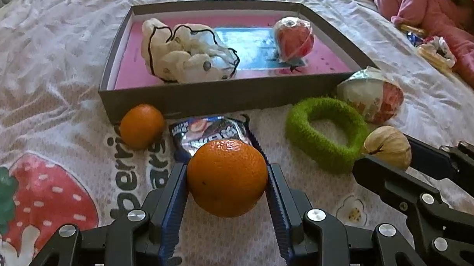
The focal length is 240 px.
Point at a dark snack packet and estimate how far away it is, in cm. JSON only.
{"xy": [190, 133], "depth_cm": 17.2}
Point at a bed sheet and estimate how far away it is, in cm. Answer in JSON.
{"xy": [63, 168], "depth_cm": 14.6}
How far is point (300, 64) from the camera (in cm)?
28.6
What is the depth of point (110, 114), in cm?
19.7
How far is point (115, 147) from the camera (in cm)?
18.0
